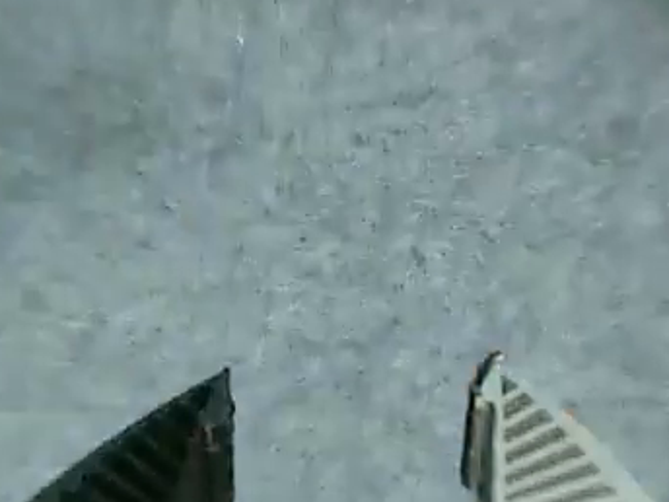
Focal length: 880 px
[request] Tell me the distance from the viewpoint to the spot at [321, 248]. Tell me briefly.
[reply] Around 207mm.
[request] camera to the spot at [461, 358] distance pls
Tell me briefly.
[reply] Depth: 209mm.
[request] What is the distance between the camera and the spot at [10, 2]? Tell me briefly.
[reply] It's 203mm away.
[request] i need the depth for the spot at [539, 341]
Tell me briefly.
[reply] The spot at [539, 341] sits about 209mm away.
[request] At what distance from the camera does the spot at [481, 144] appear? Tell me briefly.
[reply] Estimated at 206mm.
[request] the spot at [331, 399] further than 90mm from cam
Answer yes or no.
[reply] yes
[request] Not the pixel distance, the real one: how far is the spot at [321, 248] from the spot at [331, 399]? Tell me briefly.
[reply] Somewhere around 36mm.
